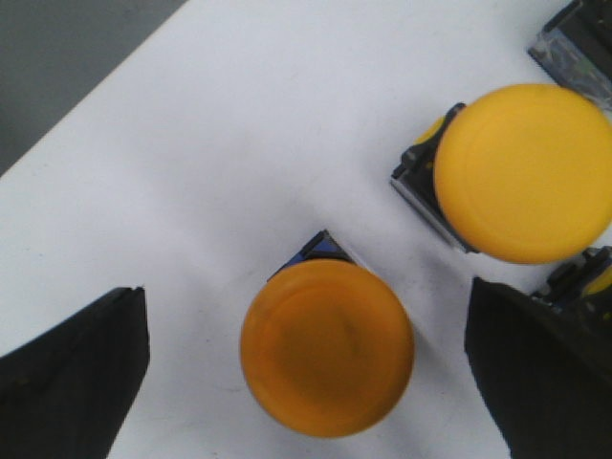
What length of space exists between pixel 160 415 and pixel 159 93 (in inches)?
4.86

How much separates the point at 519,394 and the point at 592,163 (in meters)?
0.049

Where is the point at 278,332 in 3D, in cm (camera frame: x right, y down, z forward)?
(-0.6, 2.7, 10.3)

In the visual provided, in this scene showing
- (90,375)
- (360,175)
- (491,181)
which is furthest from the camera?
(360,175)

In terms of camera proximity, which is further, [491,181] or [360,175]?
[360,175]

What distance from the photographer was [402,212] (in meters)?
0.175

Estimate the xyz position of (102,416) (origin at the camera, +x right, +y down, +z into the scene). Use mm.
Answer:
(-36, 36, 82)

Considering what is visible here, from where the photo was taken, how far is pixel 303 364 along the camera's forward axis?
0.335ft

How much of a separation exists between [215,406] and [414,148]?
121 millimetres

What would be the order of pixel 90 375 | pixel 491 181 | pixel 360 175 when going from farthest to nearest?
pixel 360 175, pixel 491 181, pixel 90 375

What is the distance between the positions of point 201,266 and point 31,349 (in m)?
0.108

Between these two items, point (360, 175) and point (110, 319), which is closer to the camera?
point (110, 319)

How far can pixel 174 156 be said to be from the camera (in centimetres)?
18.1

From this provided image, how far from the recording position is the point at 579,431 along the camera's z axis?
70 mm

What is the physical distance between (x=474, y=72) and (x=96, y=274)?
6.38 inches

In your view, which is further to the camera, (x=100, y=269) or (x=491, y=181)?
(x=100, y=269)

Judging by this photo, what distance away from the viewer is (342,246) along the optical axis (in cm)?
17.7

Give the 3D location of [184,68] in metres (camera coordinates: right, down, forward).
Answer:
(-0.047, -0.054, 0.181)

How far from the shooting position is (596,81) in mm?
152

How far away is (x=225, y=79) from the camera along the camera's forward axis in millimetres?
180

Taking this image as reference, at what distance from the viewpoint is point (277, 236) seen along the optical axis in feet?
0.584

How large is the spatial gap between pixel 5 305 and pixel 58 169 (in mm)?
57

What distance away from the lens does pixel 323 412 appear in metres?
0.102
